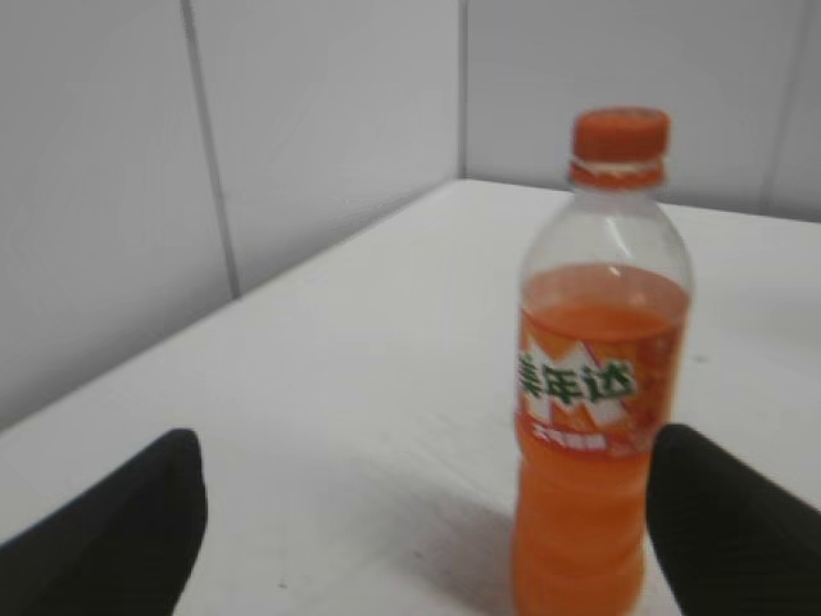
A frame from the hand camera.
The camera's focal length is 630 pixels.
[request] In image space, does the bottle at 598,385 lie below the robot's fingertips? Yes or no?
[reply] No.
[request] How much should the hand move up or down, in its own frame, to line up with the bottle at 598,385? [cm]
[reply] 3.3 cm down.
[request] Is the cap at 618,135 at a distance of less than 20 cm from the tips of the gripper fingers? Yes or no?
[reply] Yes.
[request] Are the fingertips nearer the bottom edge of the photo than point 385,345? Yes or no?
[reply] Yes.
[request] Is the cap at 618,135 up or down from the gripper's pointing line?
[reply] Up.
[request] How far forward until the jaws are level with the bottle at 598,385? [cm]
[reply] About 9.0 cm.
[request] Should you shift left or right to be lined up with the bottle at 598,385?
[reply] Right.
